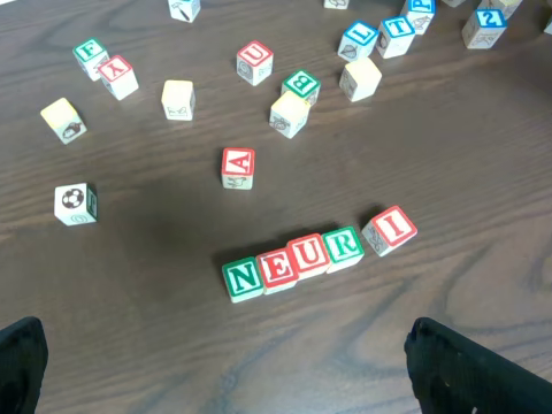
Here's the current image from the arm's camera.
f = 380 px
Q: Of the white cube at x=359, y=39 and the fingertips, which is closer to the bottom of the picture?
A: the fingertips
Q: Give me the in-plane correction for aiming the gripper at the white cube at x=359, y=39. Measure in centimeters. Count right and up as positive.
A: (15.2, 5.8)
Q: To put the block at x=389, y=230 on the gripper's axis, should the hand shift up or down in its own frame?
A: down
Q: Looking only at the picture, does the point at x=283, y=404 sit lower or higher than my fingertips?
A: lower
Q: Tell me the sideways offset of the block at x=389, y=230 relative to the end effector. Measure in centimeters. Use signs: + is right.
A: 14.5
